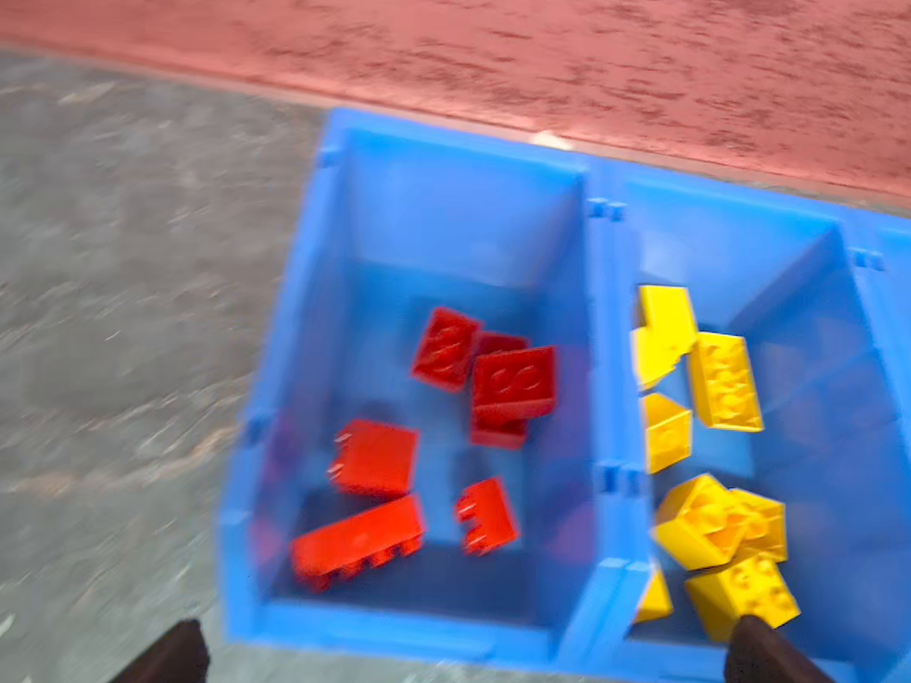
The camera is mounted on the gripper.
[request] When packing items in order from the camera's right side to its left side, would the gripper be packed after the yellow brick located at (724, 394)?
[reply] yes
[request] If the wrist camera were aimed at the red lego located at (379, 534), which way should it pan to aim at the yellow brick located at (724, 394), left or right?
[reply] right
